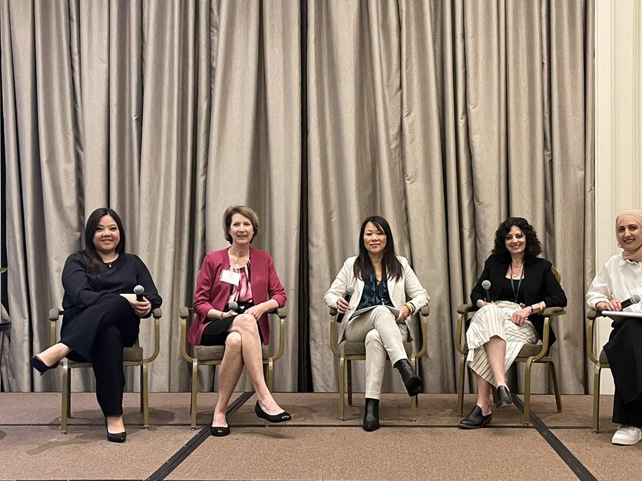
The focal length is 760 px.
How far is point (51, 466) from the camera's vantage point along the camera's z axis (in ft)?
10.2

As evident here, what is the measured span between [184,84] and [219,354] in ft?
6.51

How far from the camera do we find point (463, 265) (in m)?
4.84

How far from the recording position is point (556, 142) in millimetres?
4793

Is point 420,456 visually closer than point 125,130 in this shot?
Yes

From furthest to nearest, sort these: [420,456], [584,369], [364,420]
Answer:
[584,369]
[364,420]
[420,456]

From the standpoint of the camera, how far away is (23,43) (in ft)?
16.4

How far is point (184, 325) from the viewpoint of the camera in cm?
403

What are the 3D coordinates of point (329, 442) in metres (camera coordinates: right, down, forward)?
(0.04, 0.93, 3.48)

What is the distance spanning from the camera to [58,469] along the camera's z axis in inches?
120

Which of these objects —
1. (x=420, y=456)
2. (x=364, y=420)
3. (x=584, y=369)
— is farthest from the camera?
(x=584, y=369)

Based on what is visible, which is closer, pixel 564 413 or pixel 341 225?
pixel 564 413

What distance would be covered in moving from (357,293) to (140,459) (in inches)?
59.8

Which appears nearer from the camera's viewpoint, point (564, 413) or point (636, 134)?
point (564, 413)

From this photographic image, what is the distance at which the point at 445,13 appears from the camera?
4.86 meters

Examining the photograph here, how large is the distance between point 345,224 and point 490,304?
1.30 m

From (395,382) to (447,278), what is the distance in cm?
75

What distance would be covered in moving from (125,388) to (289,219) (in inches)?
59.4

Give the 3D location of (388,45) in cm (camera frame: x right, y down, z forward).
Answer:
(44, -127, 493)

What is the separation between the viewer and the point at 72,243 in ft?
16.4

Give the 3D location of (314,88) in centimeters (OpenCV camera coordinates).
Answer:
(-4, -98, 492)

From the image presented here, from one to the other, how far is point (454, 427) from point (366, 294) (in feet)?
2.85

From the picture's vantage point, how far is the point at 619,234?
3.70 m
